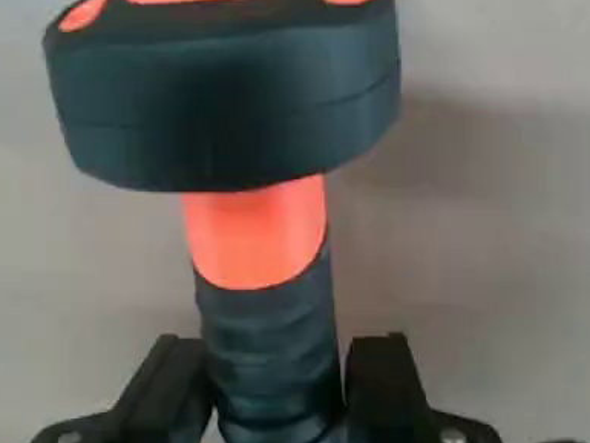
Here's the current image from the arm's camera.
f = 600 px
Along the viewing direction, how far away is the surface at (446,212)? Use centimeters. 19.4 centimeters
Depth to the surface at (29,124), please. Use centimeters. 19.6 centimeters
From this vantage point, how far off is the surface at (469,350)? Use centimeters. 20.8 centimeters
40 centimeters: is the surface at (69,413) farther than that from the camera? no
